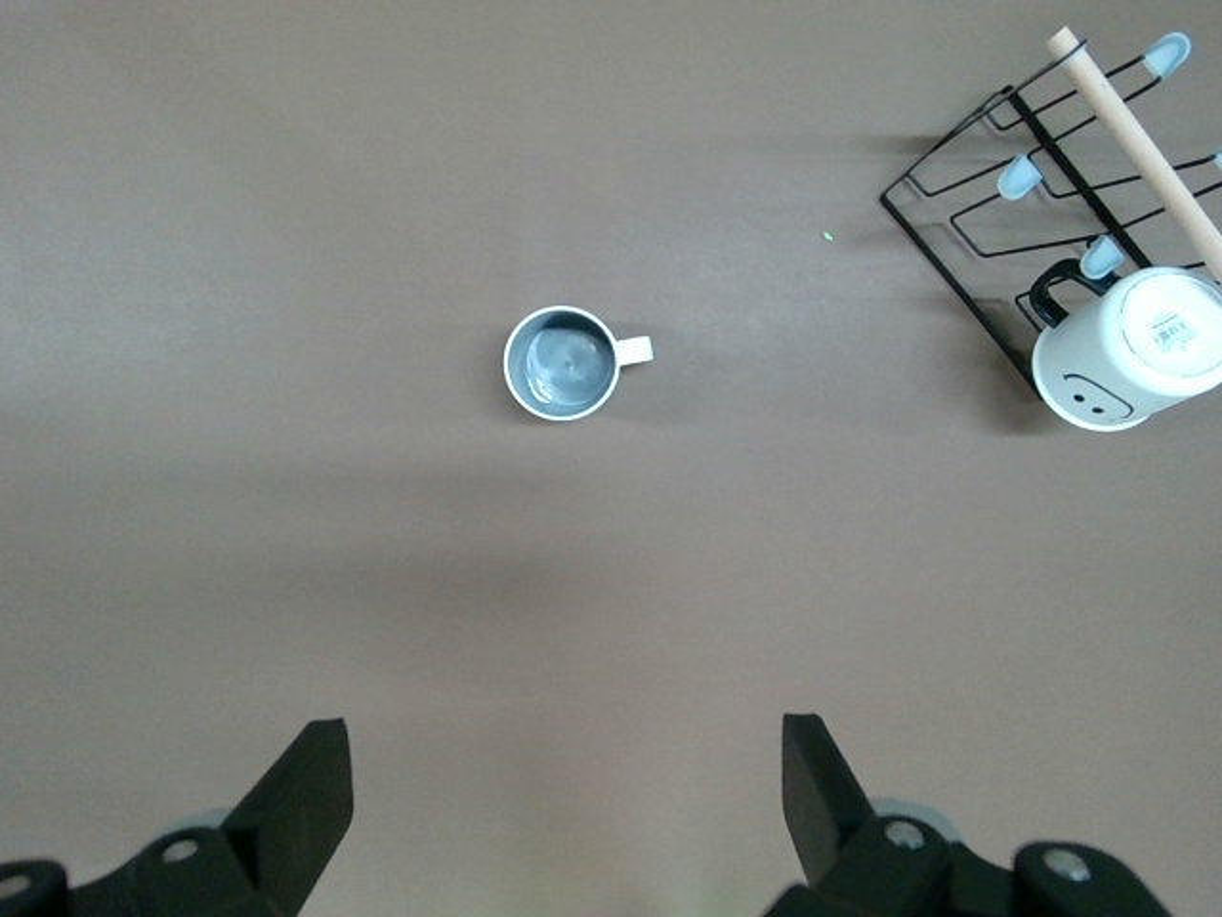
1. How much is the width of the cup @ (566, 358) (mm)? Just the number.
93
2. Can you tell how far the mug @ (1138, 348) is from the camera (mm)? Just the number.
470
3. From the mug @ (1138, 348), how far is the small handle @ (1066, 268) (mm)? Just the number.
78
